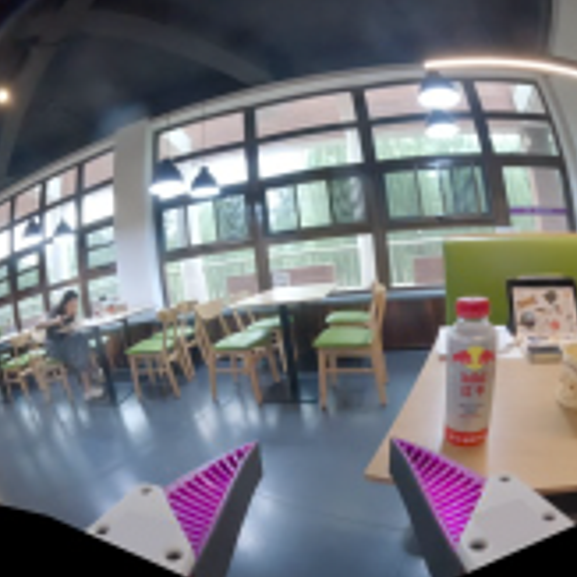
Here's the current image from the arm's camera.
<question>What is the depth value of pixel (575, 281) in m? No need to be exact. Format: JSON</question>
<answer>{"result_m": 0.6}</answer>
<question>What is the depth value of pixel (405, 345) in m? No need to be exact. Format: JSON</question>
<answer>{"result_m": 3.0}</answer>
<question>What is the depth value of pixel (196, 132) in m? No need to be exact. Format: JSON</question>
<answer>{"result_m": 3.4}</answer>
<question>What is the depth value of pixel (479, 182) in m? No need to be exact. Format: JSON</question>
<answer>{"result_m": 2.6}</answer>
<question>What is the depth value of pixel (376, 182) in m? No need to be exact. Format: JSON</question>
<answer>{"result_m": 3.1}</answer>
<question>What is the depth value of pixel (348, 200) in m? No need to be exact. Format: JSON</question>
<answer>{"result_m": 3.2}</answer>
